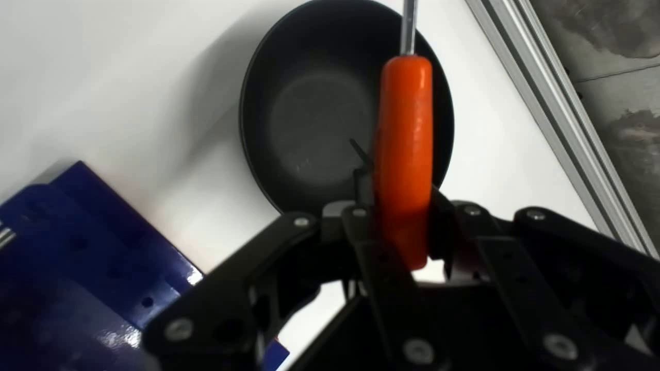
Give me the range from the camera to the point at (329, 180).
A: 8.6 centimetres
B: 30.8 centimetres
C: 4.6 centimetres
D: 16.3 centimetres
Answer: B
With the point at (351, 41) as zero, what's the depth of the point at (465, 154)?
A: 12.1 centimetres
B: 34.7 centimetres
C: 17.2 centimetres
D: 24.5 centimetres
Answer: A
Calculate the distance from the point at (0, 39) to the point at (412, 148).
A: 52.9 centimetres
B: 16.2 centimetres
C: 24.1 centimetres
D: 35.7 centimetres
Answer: C
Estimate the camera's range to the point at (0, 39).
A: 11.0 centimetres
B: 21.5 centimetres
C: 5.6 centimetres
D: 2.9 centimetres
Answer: B
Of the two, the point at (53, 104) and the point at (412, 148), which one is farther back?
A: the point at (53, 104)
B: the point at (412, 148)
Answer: A
